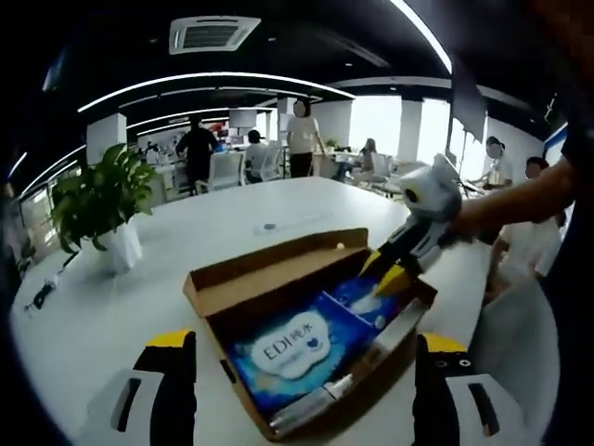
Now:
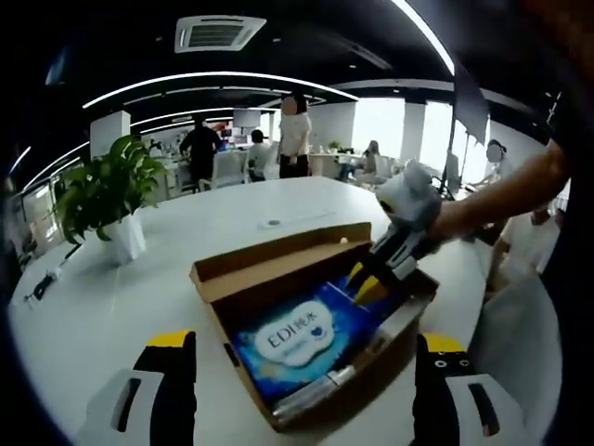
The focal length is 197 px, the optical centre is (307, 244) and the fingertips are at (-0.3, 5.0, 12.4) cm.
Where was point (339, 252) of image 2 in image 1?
[336, 259]
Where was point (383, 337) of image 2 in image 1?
[379, 349]
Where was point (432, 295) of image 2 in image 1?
[429, 304]
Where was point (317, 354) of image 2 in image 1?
[313, 366]
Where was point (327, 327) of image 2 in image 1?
[323, 338]
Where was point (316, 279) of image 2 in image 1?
[312, 288]
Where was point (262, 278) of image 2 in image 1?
[257, 288]
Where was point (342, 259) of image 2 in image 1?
[338, 267]
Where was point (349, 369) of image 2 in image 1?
[346, 379]
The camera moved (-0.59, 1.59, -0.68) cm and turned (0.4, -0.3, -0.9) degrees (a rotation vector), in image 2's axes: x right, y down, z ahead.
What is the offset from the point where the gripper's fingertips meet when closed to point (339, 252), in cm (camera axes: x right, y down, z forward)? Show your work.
Same point in image 1: (336, 259)
Lens distortion: small
With the camera's turn undone = (336, 259) rotated by (-0.4, 0.3, 0.9) degrees = (337, 261)
Shift in y = 261 - 252 = 9 px, too small to triangulate
Estimated depth ≈ 31.8 cm
Right of the camera = (x - centre x) × depth / focal length = (339 - 307) × 31.8 / 197 = 5.2 cm
Down from the camera = (y - centre y) × depth / focal length = (252 - 244) × 31.8 / 197 = 1.3 cm
From the fingertips = (right, down, depth) - fingertips = (5.2, 1.3, 31.8) - (-0.3, 5.0, 12.4) = (5.5, -3.7, 19.4) cm
Between the fingers? no
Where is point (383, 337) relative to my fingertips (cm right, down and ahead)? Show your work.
Same point in image 1: (379, 349)
Lens distortion: too large to triangulate
Estimated depth ≈ 21.2 cm
Right of the camera ≈ 9.5 cm
Down from the camera ≈ 11.6 cm
From the fingertips = (right, down, depth) - fingertips = (9.5, 11.6, 21.2) - (-0.3, 5.0, 12.4) = (9.8, 6.6, 8.8) cm
Between the fingers? no
